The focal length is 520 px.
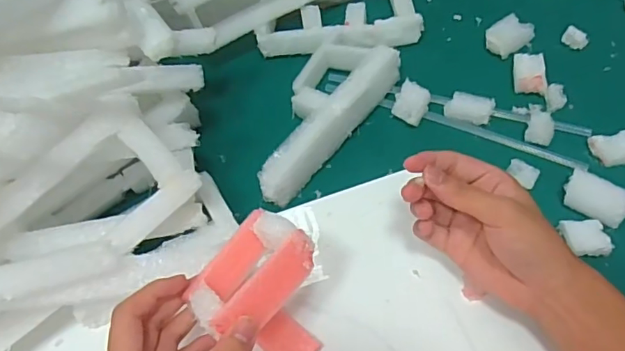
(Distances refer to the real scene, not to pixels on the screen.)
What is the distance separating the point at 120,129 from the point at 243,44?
0.227 metres

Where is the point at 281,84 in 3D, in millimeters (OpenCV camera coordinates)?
(-36, -105, 601)

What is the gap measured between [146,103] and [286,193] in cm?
14.5

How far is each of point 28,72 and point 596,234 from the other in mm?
457

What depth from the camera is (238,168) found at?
1.890 feet

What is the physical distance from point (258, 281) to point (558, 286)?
193mm

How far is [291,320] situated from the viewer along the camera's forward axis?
16.20 inches

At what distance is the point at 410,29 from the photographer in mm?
577

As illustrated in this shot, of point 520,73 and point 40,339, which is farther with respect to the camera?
point 520,73

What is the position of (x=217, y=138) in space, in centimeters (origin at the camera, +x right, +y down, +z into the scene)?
(-10.1, -4.0, 56.6)

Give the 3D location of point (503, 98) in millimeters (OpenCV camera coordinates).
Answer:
(197, -79, 529)

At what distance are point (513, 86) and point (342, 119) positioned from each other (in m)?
0.188

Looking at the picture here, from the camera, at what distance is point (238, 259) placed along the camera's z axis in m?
0.371

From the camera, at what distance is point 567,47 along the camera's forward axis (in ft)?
1.813

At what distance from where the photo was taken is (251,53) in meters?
0.592

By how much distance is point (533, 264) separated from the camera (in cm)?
33.8

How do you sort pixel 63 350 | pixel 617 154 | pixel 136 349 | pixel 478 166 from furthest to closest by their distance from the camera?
pixel 617 154, pixel 63 350, pixel 478 166, pixel 136 349

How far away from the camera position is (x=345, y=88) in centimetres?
50.3

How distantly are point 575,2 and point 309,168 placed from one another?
1.224ft

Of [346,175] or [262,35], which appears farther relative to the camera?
[262,35]

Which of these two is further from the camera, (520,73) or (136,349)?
(520,73)

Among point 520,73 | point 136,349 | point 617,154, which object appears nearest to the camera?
point 136,349

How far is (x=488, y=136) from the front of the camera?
500mm
